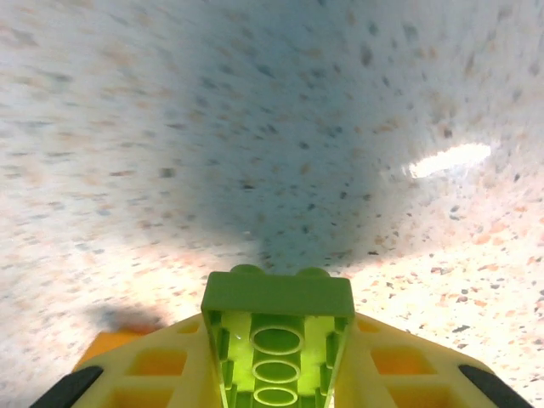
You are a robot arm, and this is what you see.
From the look of it, the point at (x=200, y=394) is 0.056m from the camera.
The photo places the point at (x=204, y=116) at a depth of 0.088m.
The distance from the camera to the point at (x=444, y=114) is 0.078m.
Between the point at (x=352, y=305) and the point at (x=158, y=278), the distance is 0.078m.
Measured from the camera, the point at (x=306, y=244) is 0.105m away.
Looking through the camera, the point at (x=352, y=305) is about 0.075m away.
The photo places the point at (x=158, y=278) at a depth of 0.124m.
